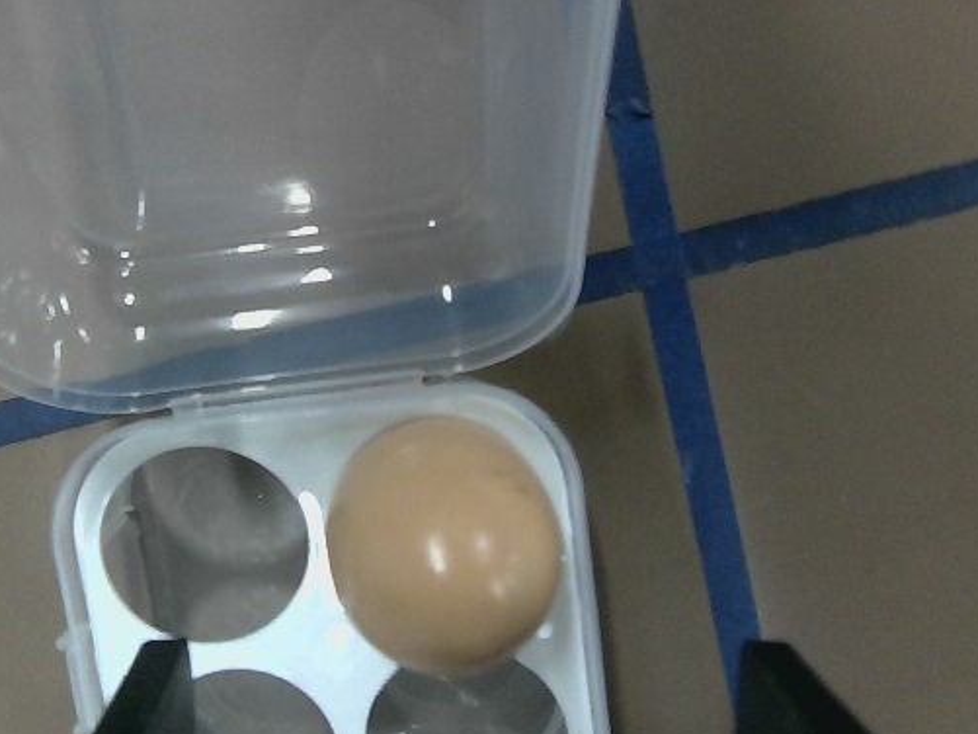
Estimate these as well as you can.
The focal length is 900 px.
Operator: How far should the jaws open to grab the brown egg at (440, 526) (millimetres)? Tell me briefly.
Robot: Measured across, the brown egg at (440, 526) comes to 41 millimetres.
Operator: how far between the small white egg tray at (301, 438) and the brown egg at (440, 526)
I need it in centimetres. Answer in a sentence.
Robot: As the crow flies, the small white egg tray at (301, 438) to the brown egg at (440, 526) is 3.9 centimetres.
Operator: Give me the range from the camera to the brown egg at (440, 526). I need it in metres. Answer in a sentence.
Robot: From the lens, the brown egg at (440, 526) is about 0.151 metres away.
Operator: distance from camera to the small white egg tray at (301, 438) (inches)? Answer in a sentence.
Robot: From the viewpoint of this photo, the small white egg tray at (301, 438) is 7.0 inches away.
